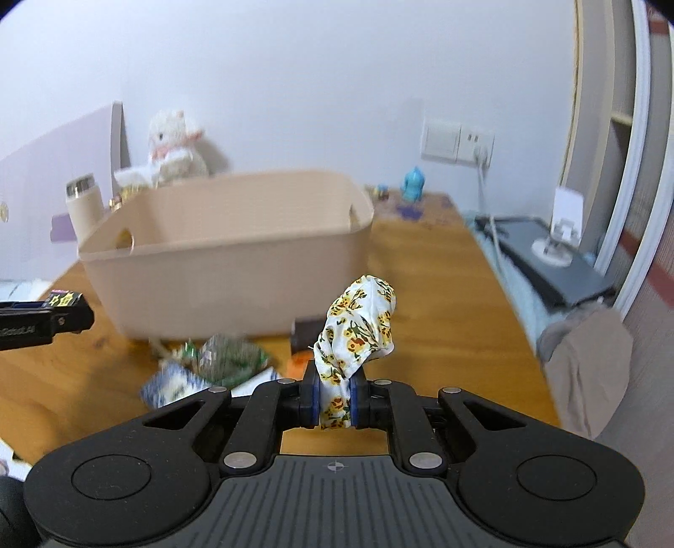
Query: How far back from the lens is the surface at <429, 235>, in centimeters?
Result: ~50.5 cm
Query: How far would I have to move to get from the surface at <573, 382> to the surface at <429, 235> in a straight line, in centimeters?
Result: ~34.6 cm
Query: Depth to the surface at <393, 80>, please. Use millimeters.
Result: ~559 mm
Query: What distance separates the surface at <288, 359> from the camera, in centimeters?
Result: ~29.0 cm
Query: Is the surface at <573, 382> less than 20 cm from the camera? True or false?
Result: false
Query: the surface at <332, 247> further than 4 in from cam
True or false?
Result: true
